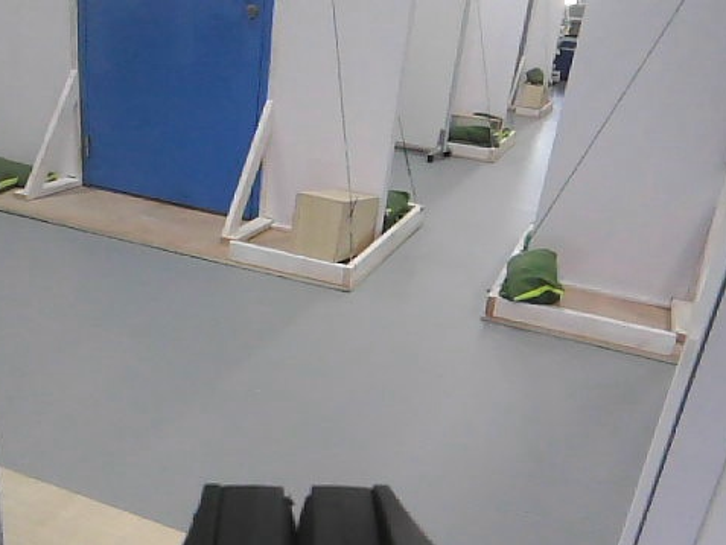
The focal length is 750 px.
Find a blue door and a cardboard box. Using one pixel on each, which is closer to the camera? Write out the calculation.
Blue door: at (172, 99), depth: about 344.7 cm
Cardboard box: at (335, 224), depth: about 286.5 cm
Depths: 286.5 < 344.7
Closer: cardboard box
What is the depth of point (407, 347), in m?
2.48
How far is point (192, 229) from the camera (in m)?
3.37
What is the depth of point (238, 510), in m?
0.10
